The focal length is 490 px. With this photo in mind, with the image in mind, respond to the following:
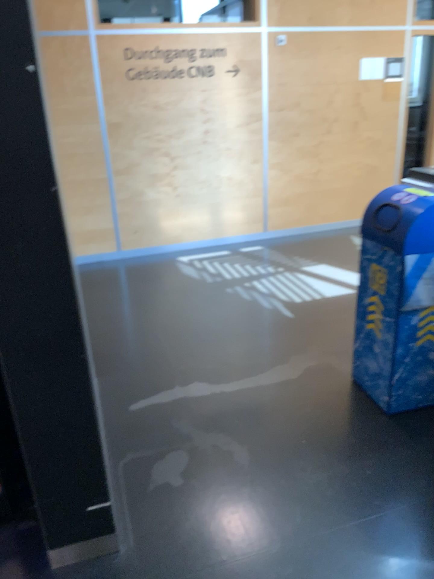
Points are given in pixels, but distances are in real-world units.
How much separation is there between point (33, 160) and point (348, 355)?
2321mm

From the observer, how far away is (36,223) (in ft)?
4.37

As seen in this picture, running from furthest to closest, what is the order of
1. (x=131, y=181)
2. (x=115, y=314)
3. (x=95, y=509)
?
(x=131, y=181) > (x=115, y=314) > (x=95, y=509)

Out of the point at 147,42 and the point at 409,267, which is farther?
the point at 147,42

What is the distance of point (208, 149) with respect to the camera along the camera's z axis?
495 cm

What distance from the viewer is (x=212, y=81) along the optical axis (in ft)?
15.5

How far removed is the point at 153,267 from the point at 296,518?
3.20 metres

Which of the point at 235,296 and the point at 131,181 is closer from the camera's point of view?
the point at 235,296

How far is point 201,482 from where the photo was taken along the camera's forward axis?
6.88 ft

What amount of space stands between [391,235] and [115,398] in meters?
1.68

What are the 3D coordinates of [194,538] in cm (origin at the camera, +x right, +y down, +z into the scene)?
(-8, 96, 184)

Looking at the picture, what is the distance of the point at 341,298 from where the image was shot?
152 inches

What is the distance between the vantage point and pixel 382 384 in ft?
8.02

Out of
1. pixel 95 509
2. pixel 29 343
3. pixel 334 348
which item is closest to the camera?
pixel 29 343

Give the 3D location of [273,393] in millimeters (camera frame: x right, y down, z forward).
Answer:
(317, 609, 2688)

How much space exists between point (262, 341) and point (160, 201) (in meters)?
2.31

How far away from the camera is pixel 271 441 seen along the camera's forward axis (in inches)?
91.3

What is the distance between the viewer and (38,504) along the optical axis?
65.1 inches

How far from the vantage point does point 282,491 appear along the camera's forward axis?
203cm

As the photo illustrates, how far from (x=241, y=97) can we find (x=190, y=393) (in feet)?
10.9

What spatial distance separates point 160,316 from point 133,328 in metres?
0.24

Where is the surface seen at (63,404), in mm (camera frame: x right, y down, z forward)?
(-487, 388, 1554)

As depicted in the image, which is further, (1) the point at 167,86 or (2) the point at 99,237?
(2) the point at 99,237
